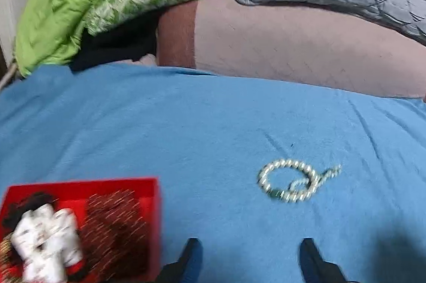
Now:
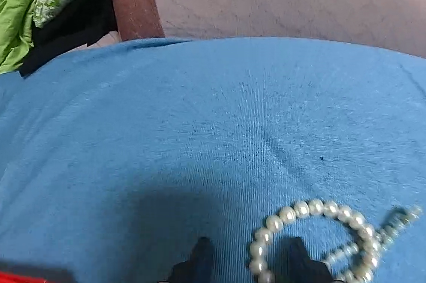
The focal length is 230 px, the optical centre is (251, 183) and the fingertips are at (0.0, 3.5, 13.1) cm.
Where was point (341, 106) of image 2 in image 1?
[306, 121]
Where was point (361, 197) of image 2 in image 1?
[311, 162]
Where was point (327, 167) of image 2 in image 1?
[295, 148]
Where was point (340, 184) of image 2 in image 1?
[301, 155]
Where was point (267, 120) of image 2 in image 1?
[265, 126]
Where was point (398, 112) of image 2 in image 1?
[339, 127]
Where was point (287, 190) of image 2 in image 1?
[275, 156]
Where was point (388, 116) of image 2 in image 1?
[333, 128]
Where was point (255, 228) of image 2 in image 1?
[260, 169]
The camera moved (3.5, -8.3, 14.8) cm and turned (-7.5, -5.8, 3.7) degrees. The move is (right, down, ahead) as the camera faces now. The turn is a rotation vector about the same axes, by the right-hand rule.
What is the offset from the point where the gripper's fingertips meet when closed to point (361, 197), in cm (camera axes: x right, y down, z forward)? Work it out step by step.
Match in image 1: (311, 162)
Lens distortion: significant, but it mostly cancels in the depth
With the camera's turn undone = (311, 162) rotated by (7.5, 5.8, -3.7) degrees = (336, 125)
Parallax in y = 125 - 197 = -72 px
Pixels from centre = 125 - 183 = -58 px
Depth = (focal length · move down - pixels from centre · move ahead) / parallax = (230 · (-8.3) - (-58) · 14.8) / (-72) = (-1909 - (-858.4)) / (-72) = -1050.6 / (-72) = 14.6 cm
Right of the camera ≈ 7.6 cm
Down from the camera ≈ 1.0 cm
Offset = (right, down, depth) - fingertips = (7.6, 1.0, 14.6) - (0.0, 3.5, 13.1) = (7.6, -2.5, 1.5) cm
Would closing now pinch that exact spot? no
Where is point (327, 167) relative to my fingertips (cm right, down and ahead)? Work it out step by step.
Match in image 1: (295, 148)
Lens distortion: small
With the camera's turn undone = (295, 148) rotated by (7.5, 5.8, -3.7) degrees = (318, 111)
Parallax in y = 111 - 167 = -56 px
Pixels from centre = 111 - 183 = -72 px
Depth = (focal length · move down - pixels from centre · move ahead) / parallax = (230 · (-8.3) - (-72) · 14.8) / (-56) = (-1909 - (-1065.6)) / (-56) = -843.4 / (-56) = 15.1 cm
Right of the camera ≈ 5.1 cm
Down from the camera ≈ -1.1 cm
Offset = (right, down, depth) - fingertips = (5.1, -1.1, 15.1) - (0.0, 3.5, 13.1) = (5.1, -4.6, 2.0) cm
Would closing now pinch that exact spot? no
